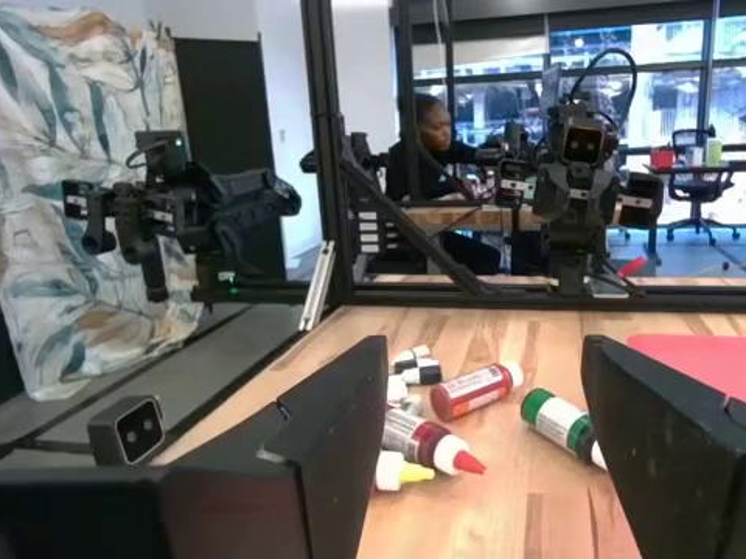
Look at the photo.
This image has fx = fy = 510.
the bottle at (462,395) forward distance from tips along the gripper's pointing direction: 30.5 centimeters
